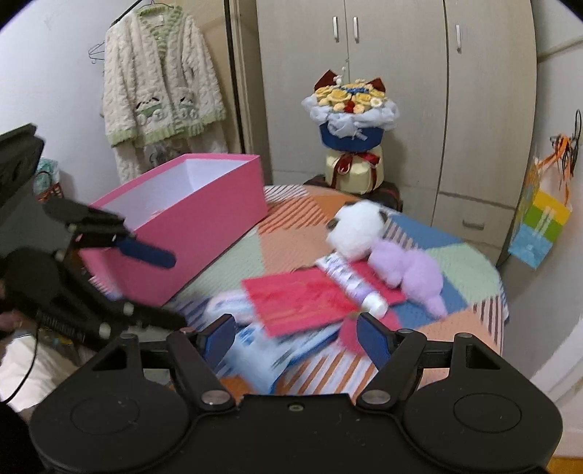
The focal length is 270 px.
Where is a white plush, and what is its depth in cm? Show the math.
Location: (357, 226)
Endpoints: (337, 252), (375, 203)
Span in pixels = √((375 - 337)² + (252 - 203)²) = 62 px
Real span ≈ 8.2 cm
Depth = focal length × real span / span in pixels = 270 × 8.2 / 62 = 35.7 cm
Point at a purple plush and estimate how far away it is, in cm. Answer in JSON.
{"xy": [414, 270], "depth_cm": 29.8}
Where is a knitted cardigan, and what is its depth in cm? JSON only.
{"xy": [160, 89], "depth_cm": 85.2}
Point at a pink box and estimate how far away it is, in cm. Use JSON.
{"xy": [191, 206], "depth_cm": 32.5}
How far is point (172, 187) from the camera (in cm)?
50.6
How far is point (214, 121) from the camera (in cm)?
107.7
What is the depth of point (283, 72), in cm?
87.5
